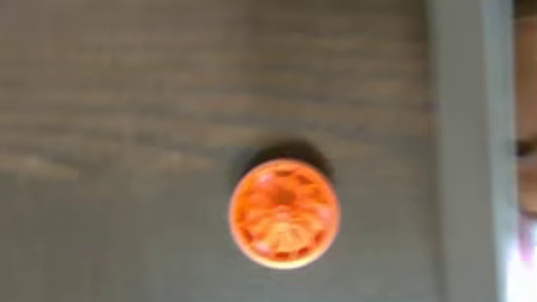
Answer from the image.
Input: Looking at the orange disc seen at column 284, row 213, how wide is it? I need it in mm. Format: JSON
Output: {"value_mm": 52}
